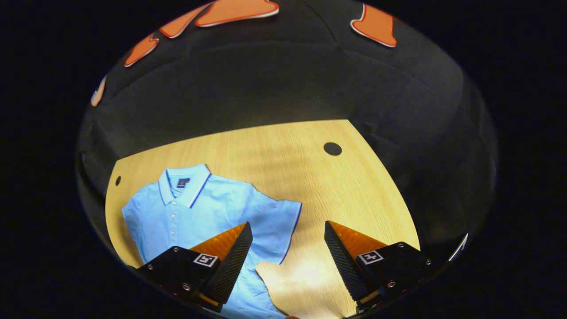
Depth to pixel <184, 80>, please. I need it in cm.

20.7 centimetres

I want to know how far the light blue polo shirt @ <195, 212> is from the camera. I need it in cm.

24.1 centimetres

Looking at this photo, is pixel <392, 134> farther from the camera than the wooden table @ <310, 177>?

Yes

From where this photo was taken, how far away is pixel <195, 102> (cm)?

27.8 centimetres

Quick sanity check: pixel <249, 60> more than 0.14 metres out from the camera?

Yes

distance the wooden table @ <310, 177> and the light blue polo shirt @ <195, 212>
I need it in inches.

10.8 inches

